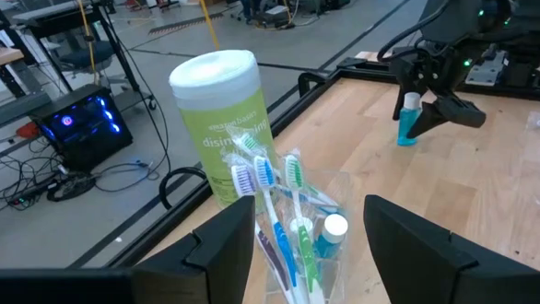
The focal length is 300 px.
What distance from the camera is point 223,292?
0.070m

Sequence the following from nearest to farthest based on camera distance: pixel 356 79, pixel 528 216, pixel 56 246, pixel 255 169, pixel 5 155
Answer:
pixel 255 169
pixel 528 216
pixel 356 79
pixel 56 246
pixel 5 155

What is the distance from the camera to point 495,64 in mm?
621

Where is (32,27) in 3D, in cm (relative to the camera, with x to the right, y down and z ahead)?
(-172.5, -91.0, 221.9)

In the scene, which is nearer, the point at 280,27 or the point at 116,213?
the point at 116,213

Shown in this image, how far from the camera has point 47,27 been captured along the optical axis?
2.274 meters

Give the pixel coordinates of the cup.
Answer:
(298, 252)

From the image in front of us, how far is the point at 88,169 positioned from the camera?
2.327 m

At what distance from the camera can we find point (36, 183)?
222.3 cm

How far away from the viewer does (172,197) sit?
5.929 feet

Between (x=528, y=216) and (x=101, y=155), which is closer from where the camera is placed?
(x=528, y=216)

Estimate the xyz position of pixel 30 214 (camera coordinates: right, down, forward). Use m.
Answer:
(-1.577, 0.411, 2.007)

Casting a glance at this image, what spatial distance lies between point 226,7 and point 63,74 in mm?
3702

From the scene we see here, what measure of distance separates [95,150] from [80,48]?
1151 mm

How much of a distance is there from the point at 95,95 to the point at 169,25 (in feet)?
12.163

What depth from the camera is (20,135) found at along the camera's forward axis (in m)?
2.283

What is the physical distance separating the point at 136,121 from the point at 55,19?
3.185 feet

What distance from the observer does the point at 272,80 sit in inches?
117.80
